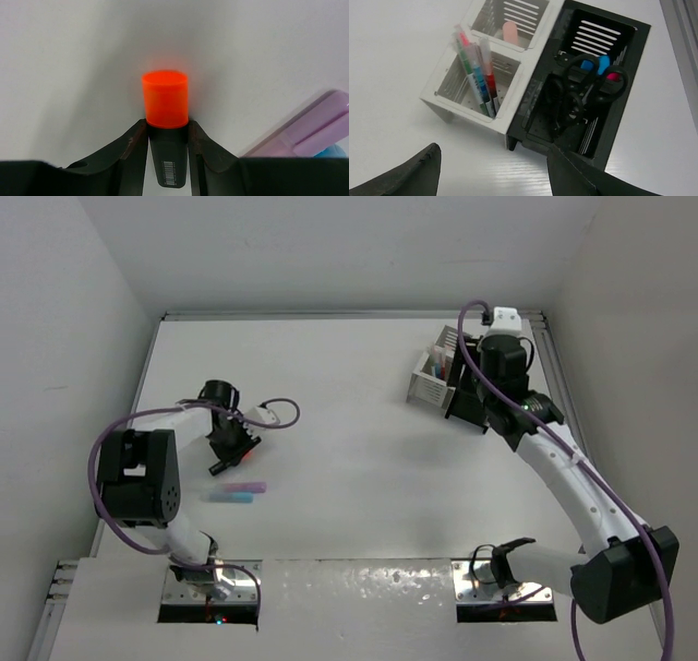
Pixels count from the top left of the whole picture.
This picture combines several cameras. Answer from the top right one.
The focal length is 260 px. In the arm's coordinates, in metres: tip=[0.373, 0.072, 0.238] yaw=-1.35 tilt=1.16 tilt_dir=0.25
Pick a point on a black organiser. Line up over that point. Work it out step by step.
Black organiser: at (530, 114)
Spot straight below the gripper: (507, 177)
Gap right in the image ~ 0.030 m
Gap up in the image ~ 0.058 m
Image right, in the arm's axes = (cos(yaw), sin(yaw)) = (cos(-1.35), sin(-1.35)) = (0.219, -0.976)
Image up, in the arm's axes = (-sin(yaw), cos(yaw)) = (0.976, 0.219)
Move = gap right * image right + gap up * image up = 0.030 * (0.219, -0.976) + 0.058 * (0.976, 0.219) = (0.063, -0.017) m
Target = tip + move = (0.373, 0.072) + (0.063, -0.017) = (0.436, 0.055) m
Distance to move = sqrt(0.063**2 + (-0.017)**2) = 0.065 m
Lined up before the move (within 0.02 m)? 0.065 >= 0.02, so no
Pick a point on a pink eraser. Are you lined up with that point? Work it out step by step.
Pink eraser: at (509, 31)
Spot straight below the gripper: (507, 177)
Gap right in the image ~ 0.011 m
Gap up in the image ~ 0.204 m
Image right, in the arm's axes = (cos(yaw), sin(yaw)) = (cos(-1.35), sin(-1.35)) = (0.219, -0.976)
Image up, in the arm's axes = (-sin(yaw), cos(yaw)) = (0.976, 0.219)
Move = gap right * image right + gap up * image up = 0.011 * (0.219, -0.976) + 0.204 * (0.976, 0.219) = (0.202, 0.034) m
Target = tip + move = (0.373, 0.072) + (0.202, 0.034) = (0.575, 0.106) m
Distance to move = sqrt(0.202**2 + 0.034**2) = 0.205 m
Lined up (within 0.02 m)? 0.205 >= 0.02, so no
